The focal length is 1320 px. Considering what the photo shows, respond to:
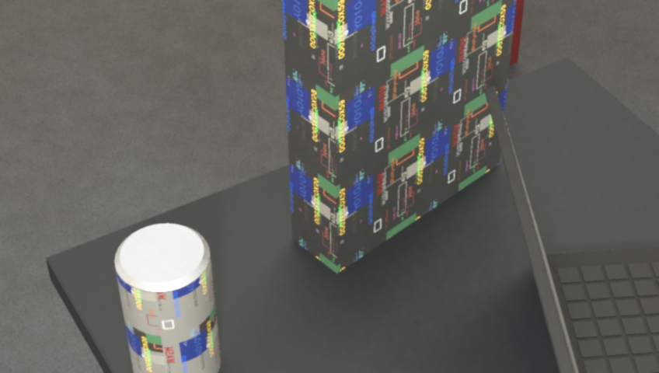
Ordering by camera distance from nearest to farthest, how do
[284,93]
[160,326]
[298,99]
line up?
[160,326] < [298,99] < [284,93]

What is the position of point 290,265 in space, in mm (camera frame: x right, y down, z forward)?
(-32, 64, 1070)

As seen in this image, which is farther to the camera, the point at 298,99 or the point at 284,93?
the point at 284,93

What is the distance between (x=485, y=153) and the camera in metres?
1.131

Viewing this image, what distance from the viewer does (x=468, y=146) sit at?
3.627 feet

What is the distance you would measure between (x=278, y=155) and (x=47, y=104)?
0.506m

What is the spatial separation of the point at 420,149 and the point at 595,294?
17.8 centimetres

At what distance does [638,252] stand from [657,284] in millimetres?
35

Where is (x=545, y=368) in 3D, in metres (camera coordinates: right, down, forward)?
(0.162, 0.137, 0.988)

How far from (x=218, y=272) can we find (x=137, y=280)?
177mm

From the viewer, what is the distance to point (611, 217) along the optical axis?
110.7 centimetres

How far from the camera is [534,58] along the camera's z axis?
9.158 feet

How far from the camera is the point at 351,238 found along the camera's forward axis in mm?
1050

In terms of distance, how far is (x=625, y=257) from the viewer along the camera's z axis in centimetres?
105.6

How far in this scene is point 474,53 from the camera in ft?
3.404

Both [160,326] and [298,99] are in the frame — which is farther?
[298,99]

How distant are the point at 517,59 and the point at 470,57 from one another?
1.764m

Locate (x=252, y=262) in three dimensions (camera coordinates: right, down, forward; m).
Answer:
(-0.063, 0.062, 1.073)

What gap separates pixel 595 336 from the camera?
0.994m

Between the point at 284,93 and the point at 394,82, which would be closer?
the point at 394,82

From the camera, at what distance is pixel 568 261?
1.054 meters

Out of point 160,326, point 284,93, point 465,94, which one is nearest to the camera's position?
point 160,326

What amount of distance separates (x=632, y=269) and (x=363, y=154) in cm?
23.8
